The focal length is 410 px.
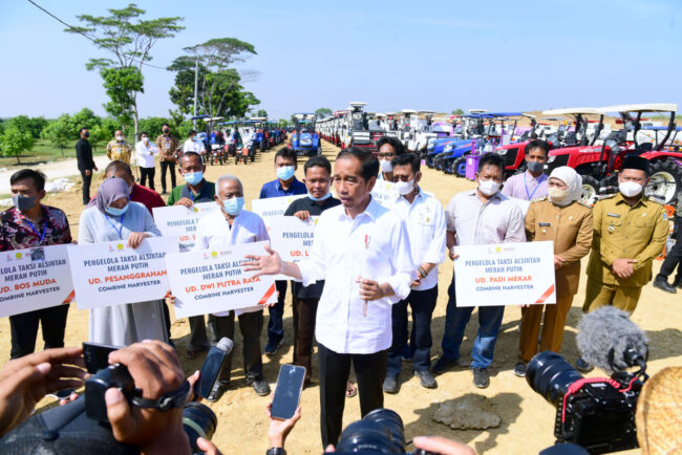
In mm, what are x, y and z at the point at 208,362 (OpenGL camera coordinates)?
(-466, -474, -1443)

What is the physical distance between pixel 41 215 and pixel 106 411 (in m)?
3.21

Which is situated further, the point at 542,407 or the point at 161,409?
the point at 542,407

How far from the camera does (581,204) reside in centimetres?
357

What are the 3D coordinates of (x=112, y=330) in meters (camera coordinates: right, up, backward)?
(-1.88, -0.85, -3.38)

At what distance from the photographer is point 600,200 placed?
13.1 ft

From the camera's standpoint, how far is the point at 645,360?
1.54 m

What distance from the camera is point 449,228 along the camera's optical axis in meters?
3.87

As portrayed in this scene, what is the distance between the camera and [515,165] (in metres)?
12.8

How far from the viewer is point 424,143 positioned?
20.3m

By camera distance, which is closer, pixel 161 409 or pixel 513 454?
pixel 161 409

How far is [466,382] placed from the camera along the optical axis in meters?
3.83

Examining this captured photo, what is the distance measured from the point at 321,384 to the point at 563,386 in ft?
4.41

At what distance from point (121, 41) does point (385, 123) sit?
21.0 metres

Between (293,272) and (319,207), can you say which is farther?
(319,207)

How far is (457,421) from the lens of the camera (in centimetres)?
326

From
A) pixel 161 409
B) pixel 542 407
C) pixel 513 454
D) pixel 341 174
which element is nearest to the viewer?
pixel 161 409

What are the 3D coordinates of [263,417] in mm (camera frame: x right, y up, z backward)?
(-627, -1548, -3340)

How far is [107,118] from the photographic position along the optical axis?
46.5 m

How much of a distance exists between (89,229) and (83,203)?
995 centimetres

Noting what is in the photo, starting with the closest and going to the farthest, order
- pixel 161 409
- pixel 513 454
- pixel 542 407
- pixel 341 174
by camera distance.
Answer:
pixel 161 409, pixel 341 174, pixel 513 454, pixel 542 407

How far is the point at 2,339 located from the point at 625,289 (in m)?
6.49

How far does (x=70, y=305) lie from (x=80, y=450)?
18.1 feet
